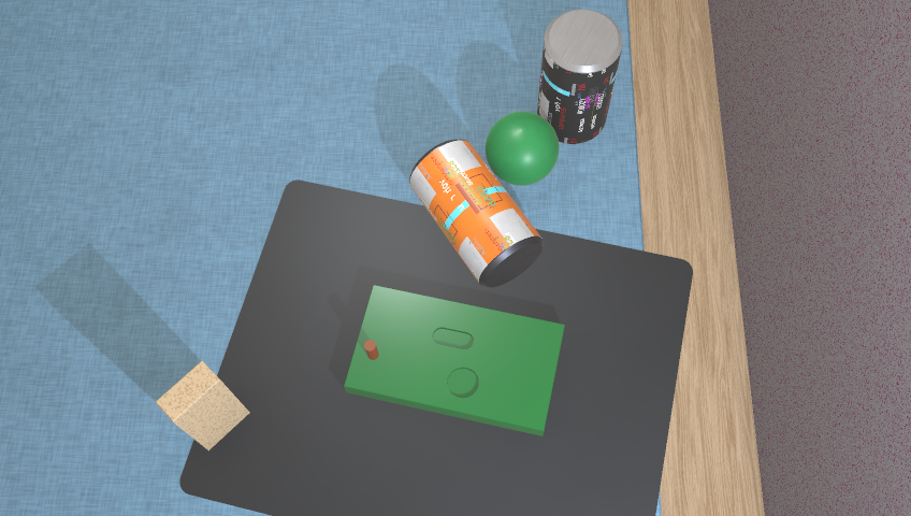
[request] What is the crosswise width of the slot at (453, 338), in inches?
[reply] 0.6
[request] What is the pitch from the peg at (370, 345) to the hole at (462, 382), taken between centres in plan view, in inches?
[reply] 3.1
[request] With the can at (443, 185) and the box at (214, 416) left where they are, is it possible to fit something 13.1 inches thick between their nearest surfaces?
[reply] no
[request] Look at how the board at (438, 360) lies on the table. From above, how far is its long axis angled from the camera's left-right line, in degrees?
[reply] 13
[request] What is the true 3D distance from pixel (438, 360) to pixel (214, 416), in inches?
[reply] 7.3
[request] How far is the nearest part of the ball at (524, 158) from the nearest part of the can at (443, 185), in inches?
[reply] 0.2
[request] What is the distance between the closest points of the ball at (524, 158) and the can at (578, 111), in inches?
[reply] 0.3
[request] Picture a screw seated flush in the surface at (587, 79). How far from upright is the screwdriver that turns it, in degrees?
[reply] 90
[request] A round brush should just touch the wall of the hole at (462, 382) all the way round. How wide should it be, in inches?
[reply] 1.0
